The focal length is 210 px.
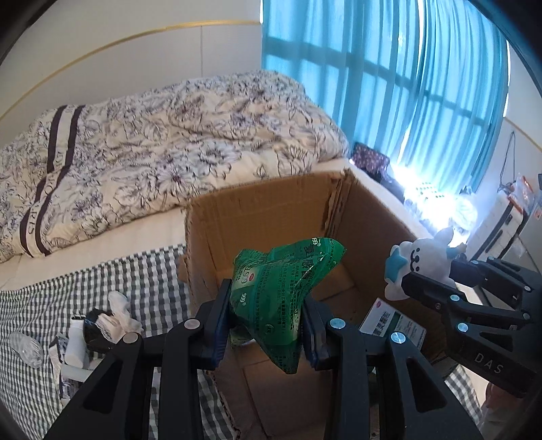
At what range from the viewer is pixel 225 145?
0.47 meters

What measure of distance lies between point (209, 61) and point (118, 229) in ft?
3.20

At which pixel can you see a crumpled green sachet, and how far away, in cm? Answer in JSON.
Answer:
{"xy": [285, 288], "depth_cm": 8.3}

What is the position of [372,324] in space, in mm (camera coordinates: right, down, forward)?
(108, 91, 171)

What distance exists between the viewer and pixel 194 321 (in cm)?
7.7

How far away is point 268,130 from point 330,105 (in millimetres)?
1124

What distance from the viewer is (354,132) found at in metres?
1.55

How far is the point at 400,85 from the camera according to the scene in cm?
120.2

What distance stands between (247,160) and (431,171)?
206.4 cm

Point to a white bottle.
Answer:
(76, 342)

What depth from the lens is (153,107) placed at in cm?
55.8

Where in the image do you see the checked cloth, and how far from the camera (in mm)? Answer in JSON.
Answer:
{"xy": [142, 281], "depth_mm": 314}

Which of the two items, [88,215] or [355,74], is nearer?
[88,215]

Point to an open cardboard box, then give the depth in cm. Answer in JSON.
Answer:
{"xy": [271, 206], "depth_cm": 27.3}

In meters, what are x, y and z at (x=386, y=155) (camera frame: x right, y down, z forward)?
(1.273, -0.789, 1.772)

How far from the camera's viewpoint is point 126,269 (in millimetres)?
328

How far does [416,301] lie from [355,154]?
1.81 metres

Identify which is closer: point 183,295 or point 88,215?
point 183,295

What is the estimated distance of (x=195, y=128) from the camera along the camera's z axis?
0.54 metres

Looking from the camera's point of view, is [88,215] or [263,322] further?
[88,215]

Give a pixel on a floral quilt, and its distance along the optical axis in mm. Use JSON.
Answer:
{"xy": [152, 146], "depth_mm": 541}

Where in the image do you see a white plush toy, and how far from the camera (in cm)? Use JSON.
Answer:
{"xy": [423, 261], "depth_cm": 11.8}

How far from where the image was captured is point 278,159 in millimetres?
461
